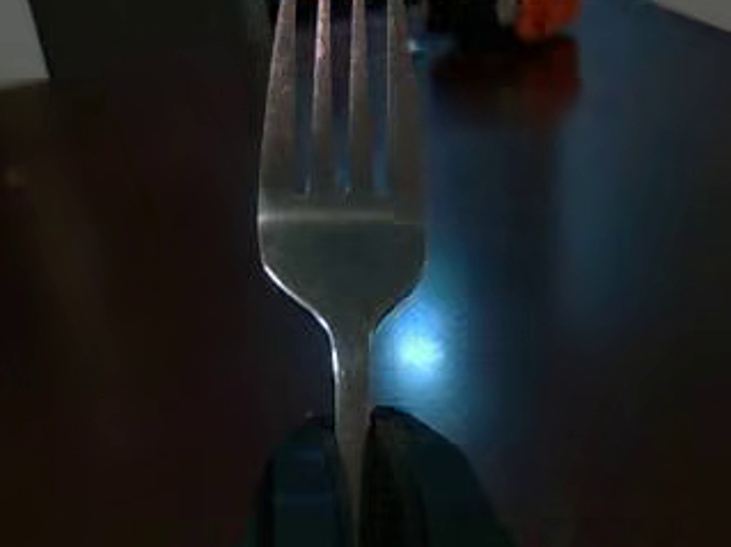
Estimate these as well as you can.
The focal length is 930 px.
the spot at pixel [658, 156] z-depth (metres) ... 0.478
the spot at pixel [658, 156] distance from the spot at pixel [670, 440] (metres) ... 0.228
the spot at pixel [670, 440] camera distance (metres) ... 0.283
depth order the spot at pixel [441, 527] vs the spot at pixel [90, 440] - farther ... spot at pixel [90, 440]
